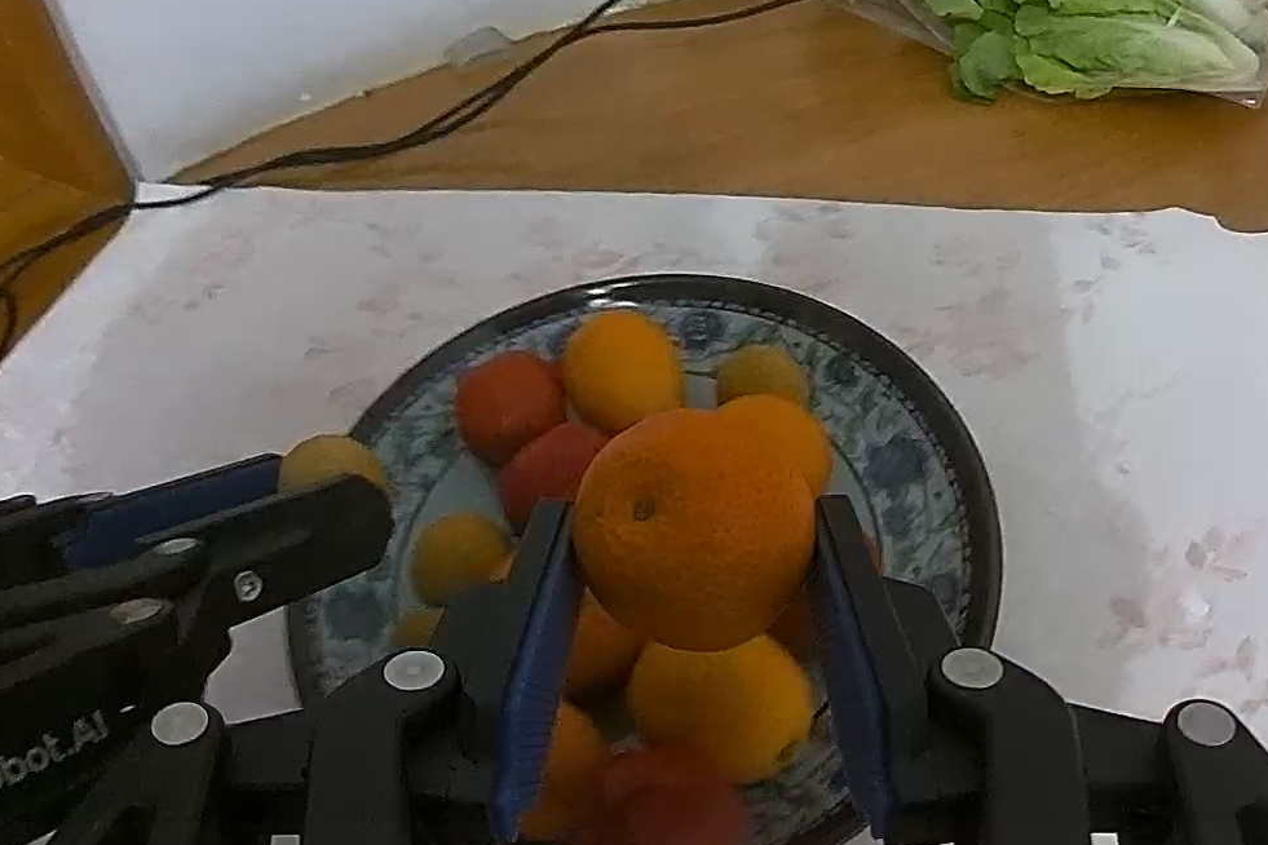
[request] the orange seen at <693, 529> broader than 5 cm
Write 1 for yes and 0 for no.
[reply] 0
[request] i need the depth for the patterned plate seen at <908, 464>
Tell me briefly.
[reply] Its depth is about 19.4 cm.
[request] Estimate, in the real 3D scene, the distance from the patterned plate seen at <908, 464> to the orange seen at <693, 529>. Tell me briefly.
[reply] About 11.0 cm, straight-line.
[request] Looking at this photo, what's the depth of the orange seen at <693, 529>? Tell me briefly.
[reply] The camera is 9.9 cm from the orange seen at <693, 529>.
